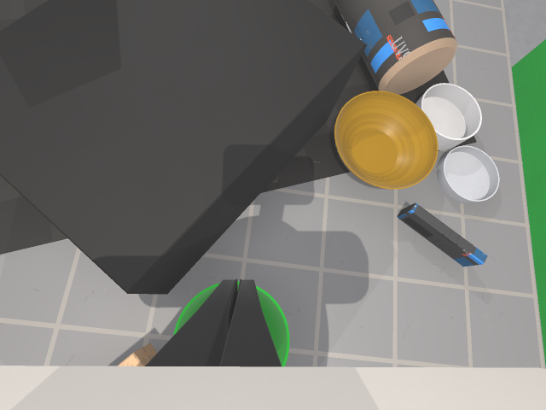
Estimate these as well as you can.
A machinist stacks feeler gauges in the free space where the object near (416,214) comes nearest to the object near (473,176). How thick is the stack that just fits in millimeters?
37
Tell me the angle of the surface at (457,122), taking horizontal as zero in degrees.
0
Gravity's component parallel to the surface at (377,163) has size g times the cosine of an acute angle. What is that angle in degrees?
90
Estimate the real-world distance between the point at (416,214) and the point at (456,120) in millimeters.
112
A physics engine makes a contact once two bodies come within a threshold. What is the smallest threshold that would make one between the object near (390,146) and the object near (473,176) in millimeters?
21
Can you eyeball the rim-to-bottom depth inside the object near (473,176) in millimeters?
9
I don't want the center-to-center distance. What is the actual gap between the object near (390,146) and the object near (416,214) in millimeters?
13
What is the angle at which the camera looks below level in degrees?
73
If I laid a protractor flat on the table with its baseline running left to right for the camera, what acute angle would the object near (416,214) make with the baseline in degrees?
37
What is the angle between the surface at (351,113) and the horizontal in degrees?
50
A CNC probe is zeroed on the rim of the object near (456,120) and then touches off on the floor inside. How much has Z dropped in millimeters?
17
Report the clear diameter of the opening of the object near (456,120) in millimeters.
52
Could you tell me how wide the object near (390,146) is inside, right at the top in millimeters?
83
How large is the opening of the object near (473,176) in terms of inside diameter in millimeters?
49
